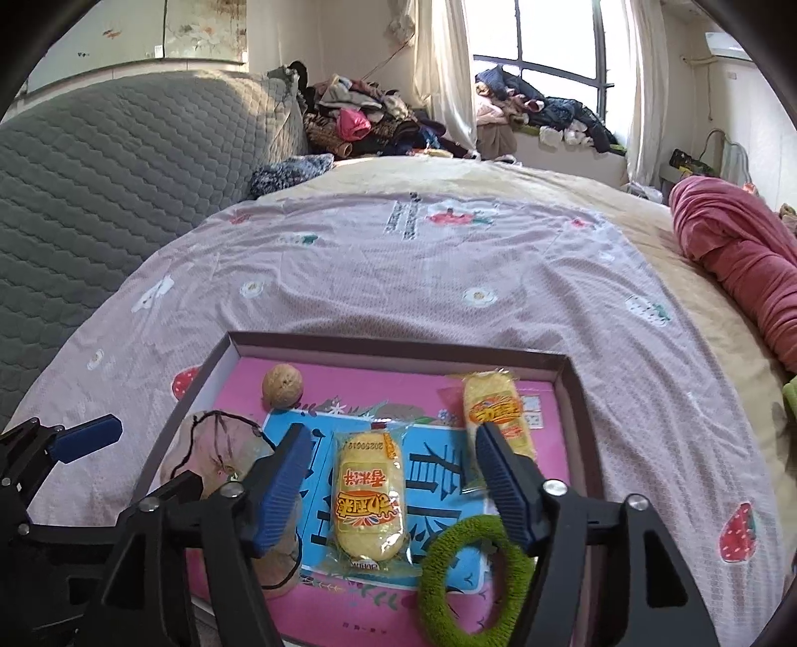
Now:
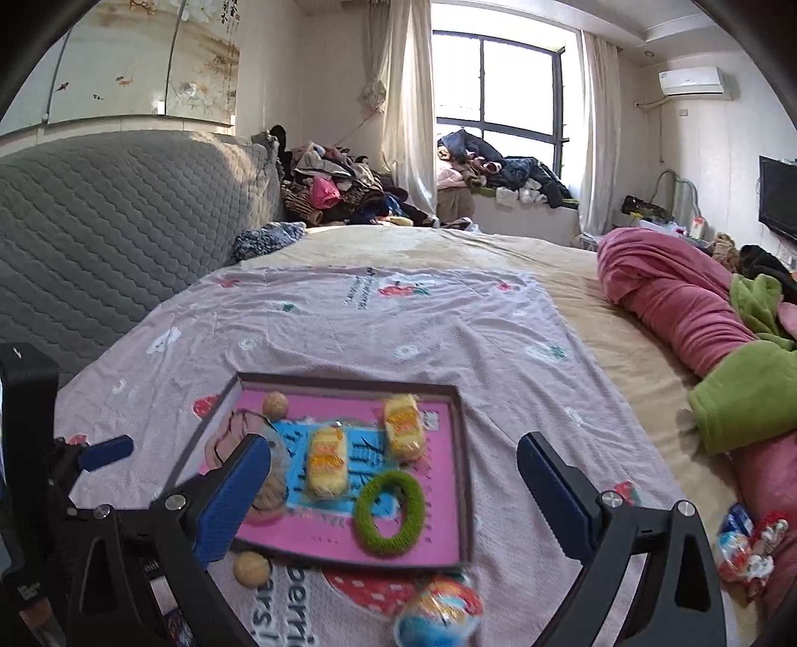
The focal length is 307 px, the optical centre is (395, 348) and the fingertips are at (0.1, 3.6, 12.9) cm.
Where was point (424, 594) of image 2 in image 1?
out of view
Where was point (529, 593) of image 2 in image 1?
out of view
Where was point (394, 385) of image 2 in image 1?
[472, 352]
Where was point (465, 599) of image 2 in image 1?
out of view
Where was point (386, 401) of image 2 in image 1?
[464, 380]
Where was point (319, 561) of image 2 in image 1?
out of view
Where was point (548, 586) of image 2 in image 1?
out of view
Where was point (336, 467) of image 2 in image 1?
[385, 499]
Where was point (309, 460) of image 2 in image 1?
[338, 485]
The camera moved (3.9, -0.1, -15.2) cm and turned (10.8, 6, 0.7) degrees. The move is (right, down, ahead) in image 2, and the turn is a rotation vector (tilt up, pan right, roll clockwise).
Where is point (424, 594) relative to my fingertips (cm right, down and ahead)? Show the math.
Match in image 1: out of view, so can't triangulate
Depth ≈ 16.3 cm
Right of the camera ≈ 2.0 cm
Down from the camera ≈ 17.3 cm
Offset = (right, down, depth) − fingertips = (2.0, 17.3, 16.3) − (0.1, 3.6, 12.9) = (1.9, 13.7, 3.4) cm
Would closing now pinch that exact spot? no
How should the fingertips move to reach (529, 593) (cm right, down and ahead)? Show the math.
Match in image 1: out of view, so can't triangulate
Depth ≈ 17.7 cm
Right of the camera ≈ 11.3 cm
Down from the camera ≈ 20.7 cm
Offset = (right, down, depth) − fingertips = (11.3, 20.7, 17.7) − (0.1, 3.6, 12.9) = (11.2, 17.1, 4.8) cm
Would closing now pinch that exact spot? no
